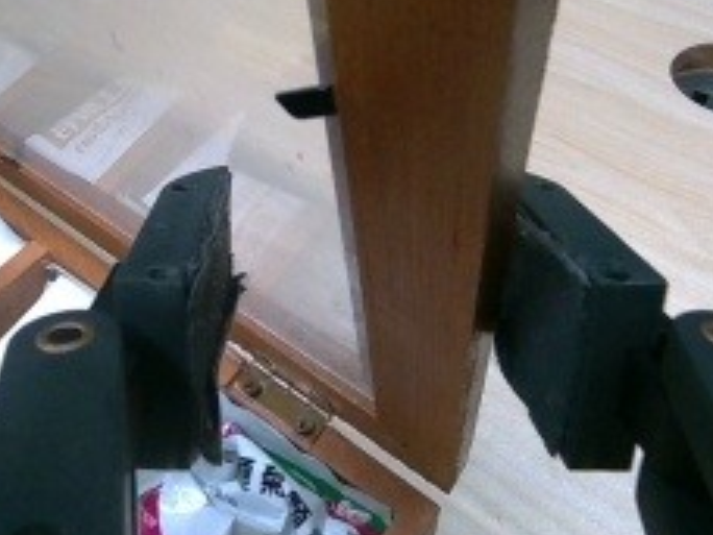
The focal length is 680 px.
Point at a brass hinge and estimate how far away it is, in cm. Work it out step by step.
Position in the image: (295, 408)
Endpoints: (238, 371), (324, 428)
Span in the image = sqrt((324 - 238)^2 + (428 - 371)^2) = 103 px
Actual span: about 2.5 cm
Depth = focal length * actual span / span in the image = 680 * 2.5 / 103 = 16.5 cm
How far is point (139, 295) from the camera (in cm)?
7.1
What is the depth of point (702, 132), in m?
0.272
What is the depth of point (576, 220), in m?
0.082
